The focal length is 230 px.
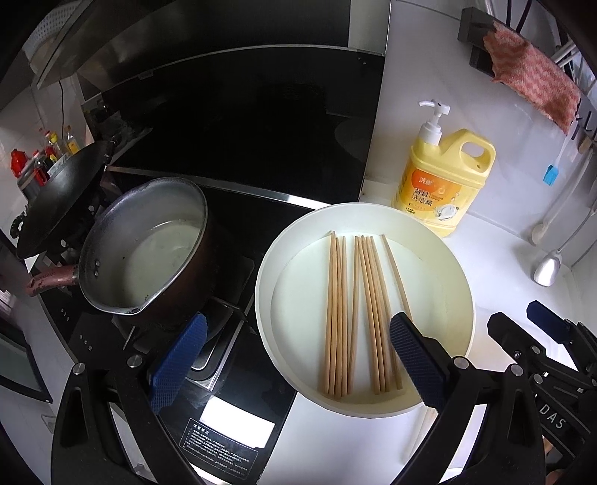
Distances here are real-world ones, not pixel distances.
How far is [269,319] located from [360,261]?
0.519 feet

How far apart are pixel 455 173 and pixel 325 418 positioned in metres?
0.39

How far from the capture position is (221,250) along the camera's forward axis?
31.3 cm

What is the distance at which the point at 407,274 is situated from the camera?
0.32 metres

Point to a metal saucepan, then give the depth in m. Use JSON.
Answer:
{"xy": [146, 243], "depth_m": 0.306}

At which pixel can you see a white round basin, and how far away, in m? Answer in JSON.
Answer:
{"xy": [453, 269], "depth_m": 0.281}

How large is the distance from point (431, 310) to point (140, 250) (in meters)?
0.45

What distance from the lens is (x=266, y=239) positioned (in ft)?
1.28

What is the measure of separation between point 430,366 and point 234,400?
266 mm

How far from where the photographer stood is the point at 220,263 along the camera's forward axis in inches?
11.21

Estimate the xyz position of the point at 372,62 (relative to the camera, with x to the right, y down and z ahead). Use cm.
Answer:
(9.2, -23.3, 20.3)

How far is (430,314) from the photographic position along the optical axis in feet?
0.94

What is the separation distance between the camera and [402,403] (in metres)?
0.19

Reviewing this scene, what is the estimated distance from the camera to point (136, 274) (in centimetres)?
27.8

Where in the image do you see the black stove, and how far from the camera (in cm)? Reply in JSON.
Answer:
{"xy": [238, 208], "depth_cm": 43.4}

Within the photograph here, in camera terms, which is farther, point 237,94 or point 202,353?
point 237,94

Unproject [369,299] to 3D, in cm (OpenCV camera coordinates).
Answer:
(9.7, 6.8, 29.8)

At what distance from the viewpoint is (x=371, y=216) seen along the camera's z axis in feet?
1.11

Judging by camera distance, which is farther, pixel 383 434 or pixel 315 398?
pixel 383 434

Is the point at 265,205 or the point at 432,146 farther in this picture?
the point at 265,205
